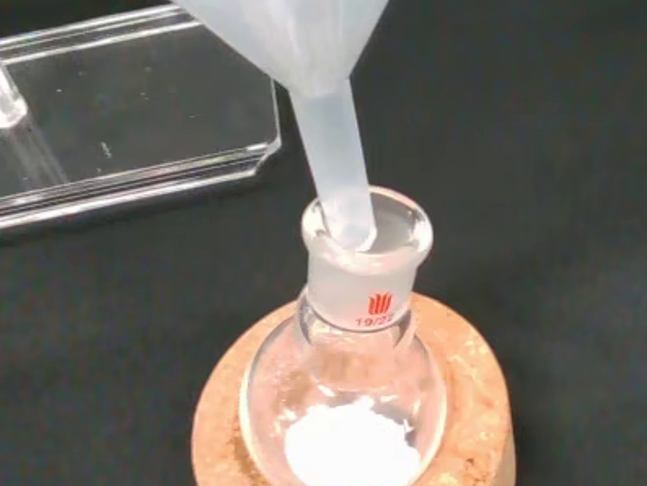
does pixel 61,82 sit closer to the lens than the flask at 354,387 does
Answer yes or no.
no
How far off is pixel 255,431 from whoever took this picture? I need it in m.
0.236 meters
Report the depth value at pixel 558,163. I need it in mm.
322 millimeters
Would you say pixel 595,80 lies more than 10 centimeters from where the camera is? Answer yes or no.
yes
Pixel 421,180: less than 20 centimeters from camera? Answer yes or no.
no
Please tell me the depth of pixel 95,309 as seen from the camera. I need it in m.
0.321 meters
